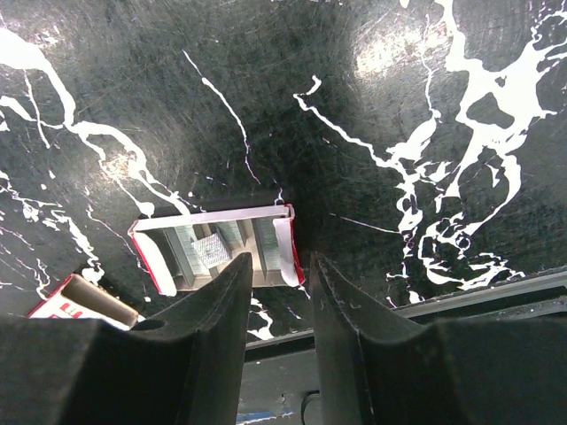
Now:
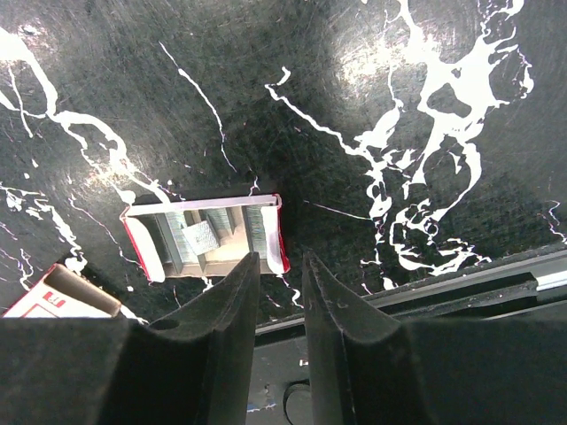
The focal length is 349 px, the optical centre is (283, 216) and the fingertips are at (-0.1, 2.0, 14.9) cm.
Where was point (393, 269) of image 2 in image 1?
[421, 283]
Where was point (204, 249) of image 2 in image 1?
[215, 262]
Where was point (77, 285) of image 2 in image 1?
[94, 295]
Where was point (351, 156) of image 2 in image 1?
[382, 168]
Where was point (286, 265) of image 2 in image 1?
[301, 276]
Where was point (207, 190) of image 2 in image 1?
[230, 202]
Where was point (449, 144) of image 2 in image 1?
[488, 157]
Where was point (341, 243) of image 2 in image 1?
[367, 257]
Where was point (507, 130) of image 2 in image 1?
[551, 142]
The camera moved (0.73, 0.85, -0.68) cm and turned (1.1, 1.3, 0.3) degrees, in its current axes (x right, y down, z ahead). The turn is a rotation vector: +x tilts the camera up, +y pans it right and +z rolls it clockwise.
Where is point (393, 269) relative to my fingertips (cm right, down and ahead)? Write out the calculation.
Same point in image 1: (421, 283)
Lens distortion: small
Without the rotation = (421, 283) rotated by (-1.1, -1.3, -0.3) degrees = (413, 289)
Shift in x = 413 - 393 = 20 px
Pixels from centre = 413 - 283 = 130 px
Depth = (focal length × move right - pixels from centre × move ahead) / shift = (349 × 0.73 - 130 × (-0.68)) / 20 = (254.77 - (-88.4)) / 20 = 343.17 / 20 = 17.2 cm
Right of the camera = (x - centre x) × depth / focal length = (393 - 283) × 17.2 / 349 = 5.4 cm
Down from the camera = (y - centre y) × depth / focal length = (269 - 216) × 17.2 / 349 = 2.6 cm
Offset = (right, down, depth) - fingertips = (5.4, 2.6, 17.2) - (-0.1, 2.0, 14.9) = (5.5, 0.6, 2.3) cm
Between the fingers? no
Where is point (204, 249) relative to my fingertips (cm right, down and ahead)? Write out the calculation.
Same point in image 1: (215, 262)
Lens distortion: small
Without the rotation = (215, 262) rotated by (-1.1, -1.3, -0.3) degrees = (207, 269)
Shift in y = 269 - 249 = 20 px
Pixels from centre = 269 - 216 = 53 px
Depth = (focal length × move down - pixels from centre × move ahead) / shift = (349 × 0.85 - 53 × (-0.68)) / 20 = (296.65 - (-36.04)) / 20 = 332.69 / 20 = 16.6 cm
Right of the camera = (x - centre x) × depth / focal length = (204 - 283) × 16.6 / 349 = -3.8 cm
Down from the camera = (y - centre y) × depth / focal length = (249 - 216) × 16.6 / 349 = 1.6 cm
Offset = (right, down, depth) - fingertips = (-3.8, 1.6, 16.6) - (-0.1, 2.0, 14.9) = (-3.7, -0.4, 1.7) cm
Between the fingers? maybe
